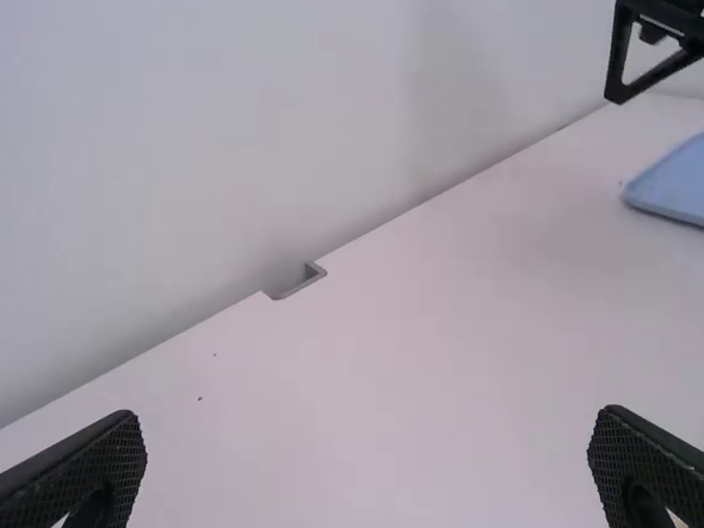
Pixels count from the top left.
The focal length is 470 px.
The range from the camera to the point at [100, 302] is 413mm.
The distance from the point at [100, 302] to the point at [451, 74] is 466mm.
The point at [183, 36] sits 372mm from the camera.
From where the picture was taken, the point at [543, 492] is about 280mm away.
